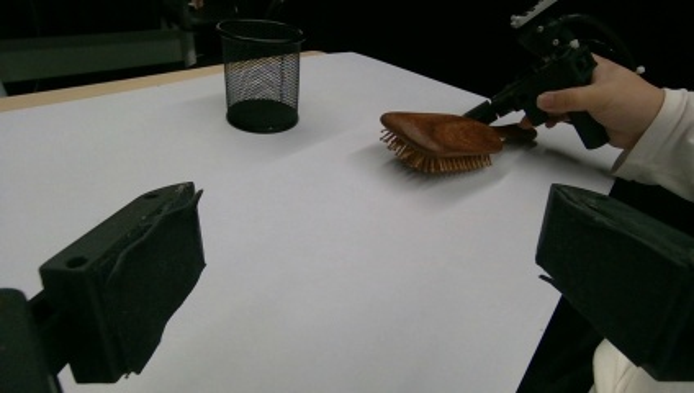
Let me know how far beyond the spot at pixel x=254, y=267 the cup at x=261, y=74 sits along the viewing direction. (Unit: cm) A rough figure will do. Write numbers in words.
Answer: Twelve centimetres.
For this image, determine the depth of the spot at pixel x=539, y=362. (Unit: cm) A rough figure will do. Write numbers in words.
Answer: Twenty centimetres.
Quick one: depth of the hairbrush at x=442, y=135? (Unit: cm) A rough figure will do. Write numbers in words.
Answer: Thirty-four centimetres.
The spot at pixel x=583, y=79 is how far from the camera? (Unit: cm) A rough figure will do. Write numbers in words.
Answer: Thirty-five centimetres.
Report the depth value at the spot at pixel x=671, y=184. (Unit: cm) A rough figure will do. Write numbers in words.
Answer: Thirty-seven centimetres.
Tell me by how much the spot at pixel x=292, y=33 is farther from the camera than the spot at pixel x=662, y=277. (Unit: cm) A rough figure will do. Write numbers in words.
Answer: Thirty-two centimetres.
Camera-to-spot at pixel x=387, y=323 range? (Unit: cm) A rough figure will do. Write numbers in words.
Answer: Twenty-two centimetres.
